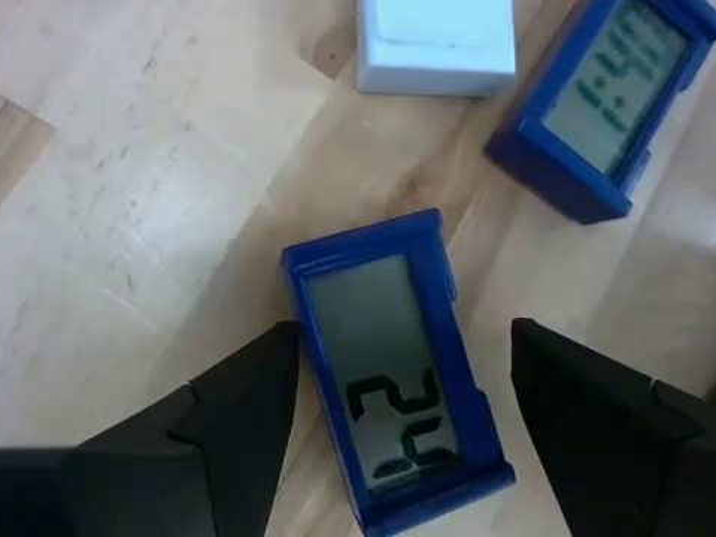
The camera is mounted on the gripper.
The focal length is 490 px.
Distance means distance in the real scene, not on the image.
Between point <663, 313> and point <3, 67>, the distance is 16.9 centimetres.
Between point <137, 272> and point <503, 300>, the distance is 8.6 centimetres.
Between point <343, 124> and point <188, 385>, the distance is 6.9 centimetres.
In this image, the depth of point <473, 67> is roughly 10.6 centimetres.
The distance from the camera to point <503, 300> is 12.1 centimetres.
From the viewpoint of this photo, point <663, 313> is 13.0 centimetres away.
